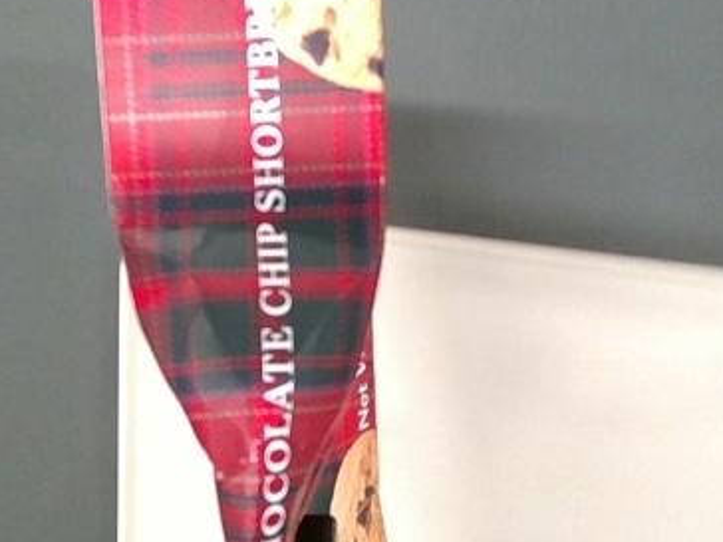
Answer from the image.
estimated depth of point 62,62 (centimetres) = 29.6
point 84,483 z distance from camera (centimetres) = 34.6
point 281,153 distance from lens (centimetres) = 9.8
